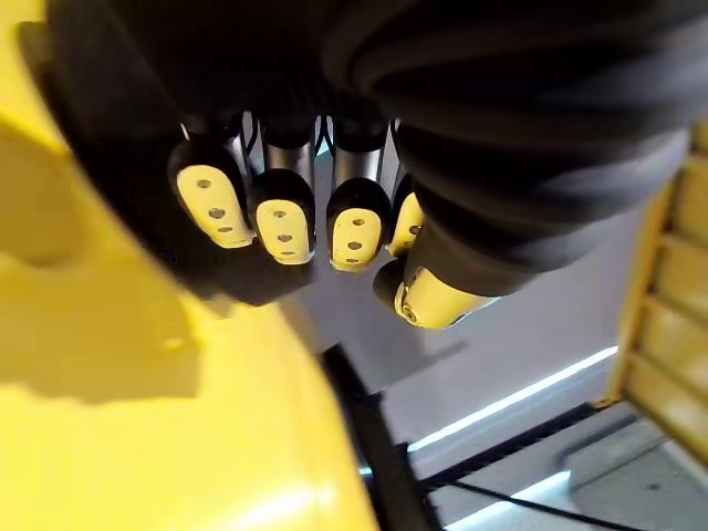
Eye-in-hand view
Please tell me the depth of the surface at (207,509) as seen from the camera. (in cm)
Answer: 8.8
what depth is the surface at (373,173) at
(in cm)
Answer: 11.4
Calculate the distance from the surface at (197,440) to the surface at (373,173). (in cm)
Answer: 9.9
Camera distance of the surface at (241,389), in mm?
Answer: 136
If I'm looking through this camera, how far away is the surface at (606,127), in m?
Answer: 0.041
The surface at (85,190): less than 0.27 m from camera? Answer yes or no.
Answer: yes
